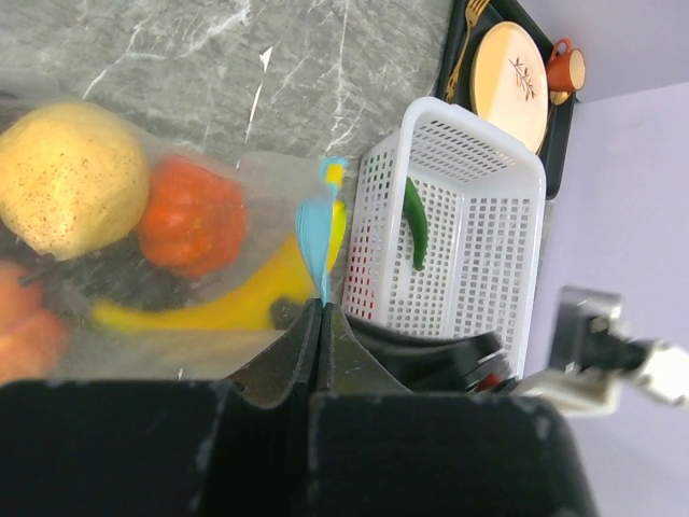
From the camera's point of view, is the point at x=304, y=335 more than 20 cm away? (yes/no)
no
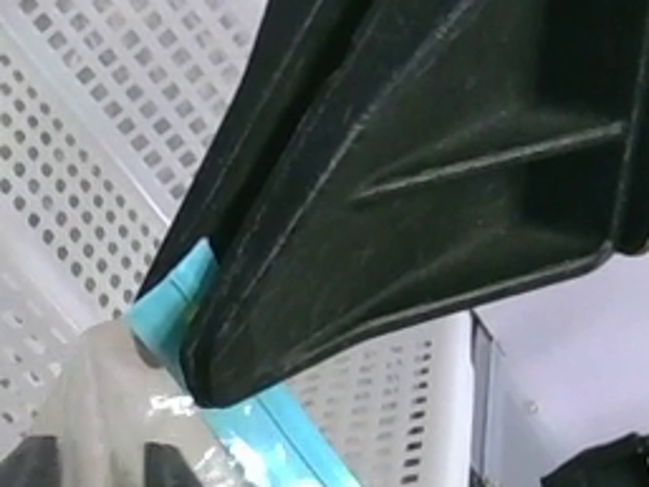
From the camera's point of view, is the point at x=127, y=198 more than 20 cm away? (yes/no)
yes
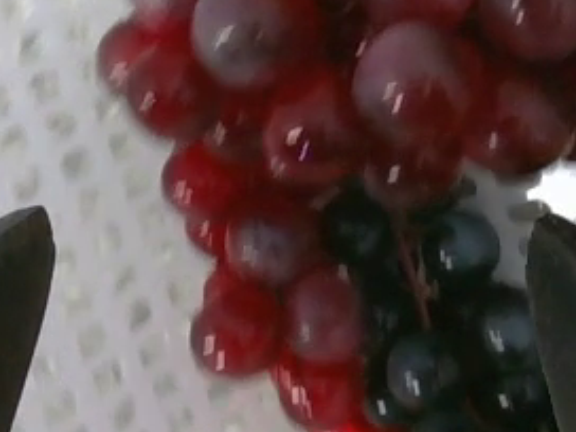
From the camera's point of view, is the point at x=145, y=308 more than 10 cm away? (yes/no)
yes
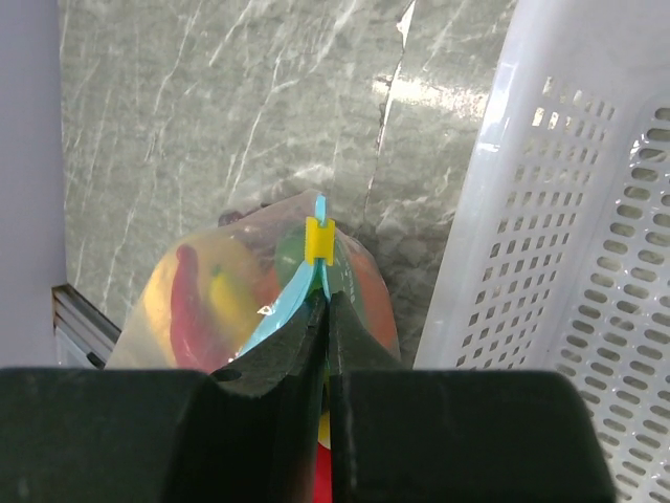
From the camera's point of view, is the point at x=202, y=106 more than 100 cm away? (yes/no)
no
